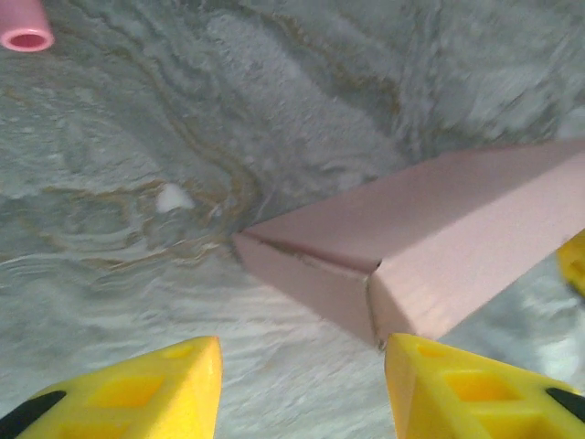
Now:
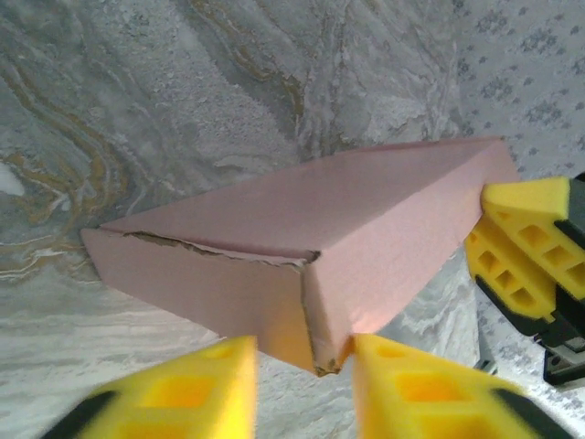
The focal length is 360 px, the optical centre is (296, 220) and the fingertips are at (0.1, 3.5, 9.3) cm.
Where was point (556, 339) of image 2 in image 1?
out of view
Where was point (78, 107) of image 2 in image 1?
[220, 142]
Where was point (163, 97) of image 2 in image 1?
[277, 122]
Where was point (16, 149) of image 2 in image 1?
[188, 178]
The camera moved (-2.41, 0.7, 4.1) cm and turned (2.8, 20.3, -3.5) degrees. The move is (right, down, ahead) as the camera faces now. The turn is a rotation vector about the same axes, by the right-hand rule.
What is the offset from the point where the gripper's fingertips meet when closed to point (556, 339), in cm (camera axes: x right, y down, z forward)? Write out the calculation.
Same point in image 1: out of view, so can't triangulate
Estimated depth ≈ 17.4 cm
Right of the camera ≈ 12.7 cm
Down from the camera ≈ 5.9 cm
Offset = (right, down, depth) − fingertips = (12.7, 5.9, 17.4) − (0.1, 3.5, 9.3) = (12.6, 2.4, 8.1) cm
Between the fingers? no
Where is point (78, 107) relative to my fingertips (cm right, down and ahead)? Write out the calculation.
Same point in image 1: (220, 142)
Lens distortion: small
Corrected for the turn = (220, 142) rotated by (-2.8, -20.3, 3.5) degrees = (76, 141)
Shift in y = 141 − 107 = 34 px
Pixels from centre = 141 − 220 = -79 px
Depth = (focal length × move down − pixels from centre × move ahead) / shift = (360 × 0.7 − (-79) × 4.1) / 34 = (252 − (-323.9)) / 34 = 575.9 / 34 = 16.9 cm
Right of the camera ≈ -10.4 cm
Down from the camera ≈ -5.4 cm
Offset = (right, down, depth) − fingertips = (-10.4, -5.4, 16.9) − (0.1, 3.5, 9.3) = (-10.5, -8.9, 7.6) cm
Between the fingers? no
